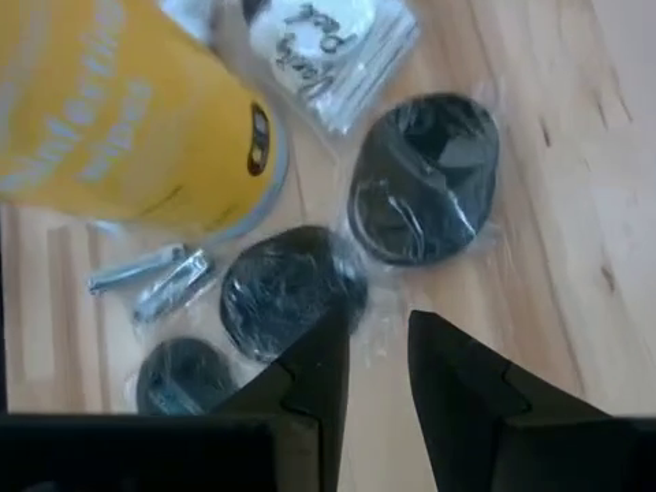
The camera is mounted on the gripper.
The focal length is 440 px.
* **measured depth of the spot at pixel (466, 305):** 228 mm.
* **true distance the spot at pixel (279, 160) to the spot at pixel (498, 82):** 129 mm.
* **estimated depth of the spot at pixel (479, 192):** 214 mm.
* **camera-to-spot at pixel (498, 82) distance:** 236 mm.
